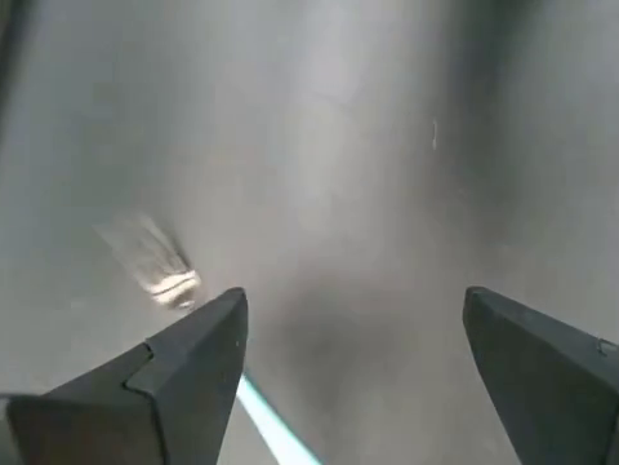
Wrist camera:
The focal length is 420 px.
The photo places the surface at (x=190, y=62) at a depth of twenty-two centimetres.
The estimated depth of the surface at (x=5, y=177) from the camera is twenty-one centimetres.
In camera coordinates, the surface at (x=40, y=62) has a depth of twenty-two centimetres.
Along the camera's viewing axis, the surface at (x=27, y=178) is twenty-one centimetres out.
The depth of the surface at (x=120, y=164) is twenty-one centimetres.
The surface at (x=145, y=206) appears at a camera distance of twenty-one centimetres.
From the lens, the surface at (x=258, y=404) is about twenty centimetres away.
